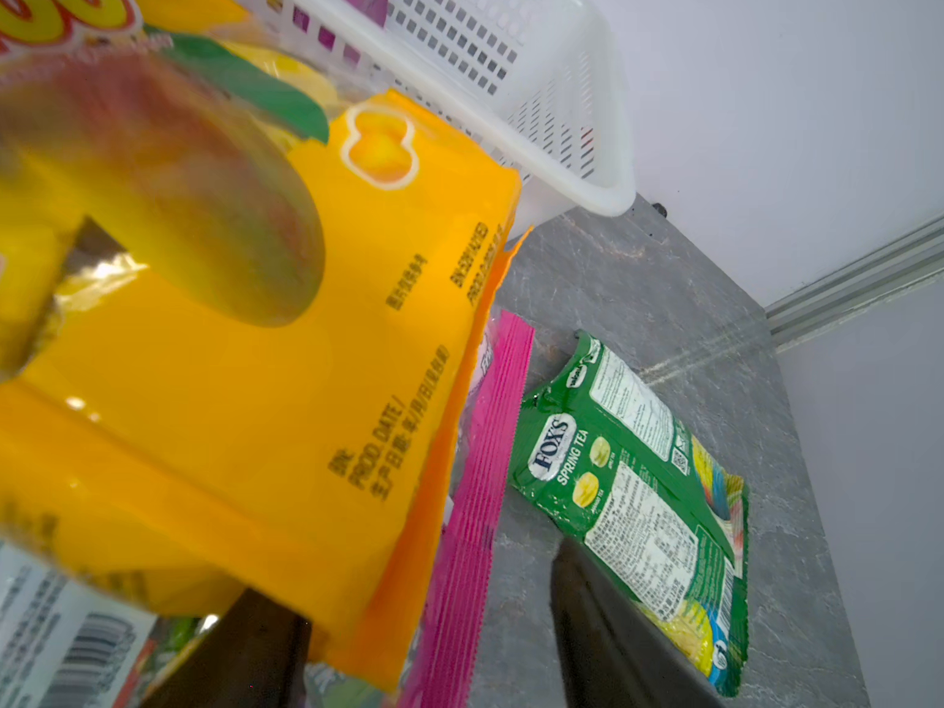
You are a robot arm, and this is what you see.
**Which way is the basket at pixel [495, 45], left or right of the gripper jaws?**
right

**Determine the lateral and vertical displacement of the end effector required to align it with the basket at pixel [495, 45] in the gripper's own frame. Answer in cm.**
right: 5.6 cm, up: 13.5 cm

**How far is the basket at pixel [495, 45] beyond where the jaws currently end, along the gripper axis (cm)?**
35.6 cm

